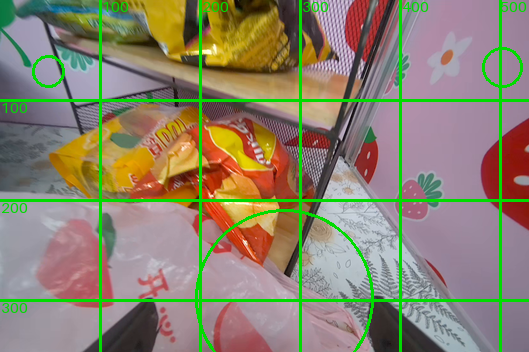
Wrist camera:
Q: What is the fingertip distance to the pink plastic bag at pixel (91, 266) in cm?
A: 11.2
